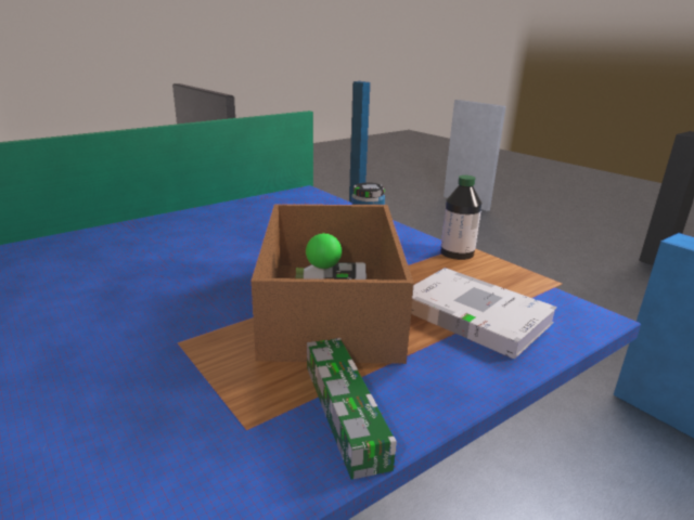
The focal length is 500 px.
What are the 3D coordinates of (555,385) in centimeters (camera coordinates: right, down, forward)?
(27.0, 16.3, 67.9)

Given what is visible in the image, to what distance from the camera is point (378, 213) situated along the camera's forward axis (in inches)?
35.23

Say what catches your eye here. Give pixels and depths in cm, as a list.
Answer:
- book (482, 311): 75.3 cm
- bottle (461, 221): 95.2 cm
- box (350, 410): 52.9 cm
- ball (323, 251): 77.8 cm

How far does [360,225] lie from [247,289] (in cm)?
22.9

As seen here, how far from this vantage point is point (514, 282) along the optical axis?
90.4cm

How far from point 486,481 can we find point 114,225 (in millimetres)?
1288

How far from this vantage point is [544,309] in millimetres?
766

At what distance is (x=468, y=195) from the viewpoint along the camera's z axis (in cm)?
94.2

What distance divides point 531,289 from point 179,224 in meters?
0.743

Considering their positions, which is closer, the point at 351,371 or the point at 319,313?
the point at 351,371

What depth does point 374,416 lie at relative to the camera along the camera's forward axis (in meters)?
0.522

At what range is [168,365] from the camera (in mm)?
650

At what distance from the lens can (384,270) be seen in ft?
2.845

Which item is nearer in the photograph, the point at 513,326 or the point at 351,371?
the point at 351,371

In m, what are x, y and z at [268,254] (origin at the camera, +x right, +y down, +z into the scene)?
(-0.116, -0.009, 0.735)

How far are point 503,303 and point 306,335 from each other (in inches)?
12.39

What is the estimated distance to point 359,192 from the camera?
0.978 meters

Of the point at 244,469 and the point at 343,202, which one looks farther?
the point at 343,202
